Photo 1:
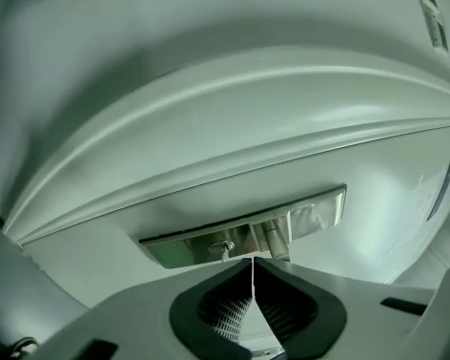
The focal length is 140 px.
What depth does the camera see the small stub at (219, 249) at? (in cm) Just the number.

20

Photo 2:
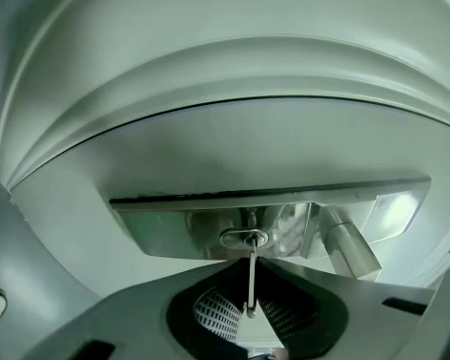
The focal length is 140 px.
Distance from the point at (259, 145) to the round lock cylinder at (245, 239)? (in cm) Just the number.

8

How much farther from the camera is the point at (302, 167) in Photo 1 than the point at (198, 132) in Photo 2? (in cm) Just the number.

7

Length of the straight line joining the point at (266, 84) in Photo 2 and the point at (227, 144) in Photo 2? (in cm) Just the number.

4

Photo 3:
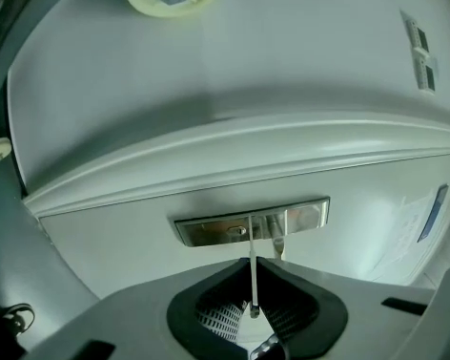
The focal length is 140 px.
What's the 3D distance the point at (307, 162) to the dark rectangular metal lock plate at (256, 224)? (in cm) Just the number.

15

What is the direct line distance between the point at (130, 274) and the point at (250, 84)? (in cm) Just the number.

59

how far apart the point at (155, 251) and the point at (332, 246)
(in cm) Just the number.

47

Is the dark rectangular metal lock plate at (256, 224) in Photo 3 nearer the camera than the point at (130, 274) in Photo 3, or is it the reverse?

dark rectangular metal lock plate at (256, 224) in Photo 3

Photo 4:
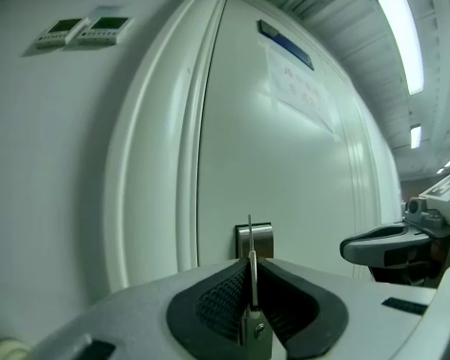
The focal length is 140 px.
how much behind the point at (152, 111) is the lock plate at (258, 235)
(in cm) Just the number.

5

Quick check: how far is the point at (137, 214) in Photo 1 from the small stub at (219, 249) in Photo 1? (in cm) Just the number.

13

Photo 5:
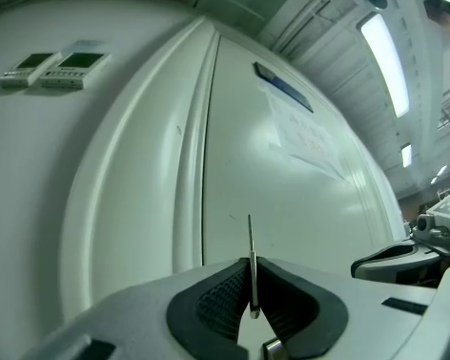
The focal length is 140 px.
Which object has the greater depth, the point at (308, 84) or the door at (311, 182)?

point at (308, 84)

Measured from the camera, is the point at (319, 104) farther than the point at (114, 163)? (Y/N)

Y

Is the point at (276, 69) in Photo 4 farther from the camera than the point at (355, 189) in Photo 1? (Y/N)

Y

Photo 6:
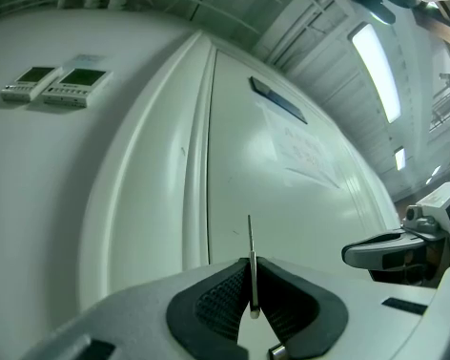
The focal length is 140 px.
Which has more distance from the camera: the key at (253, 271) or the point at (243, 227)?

point at (243, 227)

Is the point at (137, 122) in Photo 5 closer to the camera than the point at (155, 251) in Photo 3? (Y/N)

Y

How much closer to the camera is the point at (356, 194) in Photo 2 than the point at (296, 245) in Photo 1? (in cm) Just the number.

14

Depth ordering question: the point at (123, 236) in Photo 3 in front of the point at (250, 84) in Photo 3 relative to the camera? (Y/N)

N

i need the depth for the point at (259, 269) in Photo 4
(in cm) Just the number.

9

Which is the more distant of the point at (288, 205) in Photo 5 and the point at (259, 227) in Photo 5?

point at (288, 205) in Photo 5

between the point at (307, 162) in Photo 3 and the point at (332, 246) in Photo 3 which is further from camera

point at (332, 246) in Photo 3

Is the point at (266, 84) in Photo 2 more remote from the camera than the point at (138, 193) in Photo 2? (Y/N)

N

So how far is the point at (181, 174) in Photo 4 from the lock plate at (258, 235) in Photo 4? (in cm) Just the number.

15

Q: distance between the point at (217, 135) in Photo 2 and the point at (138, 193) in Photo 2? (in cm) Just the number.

8

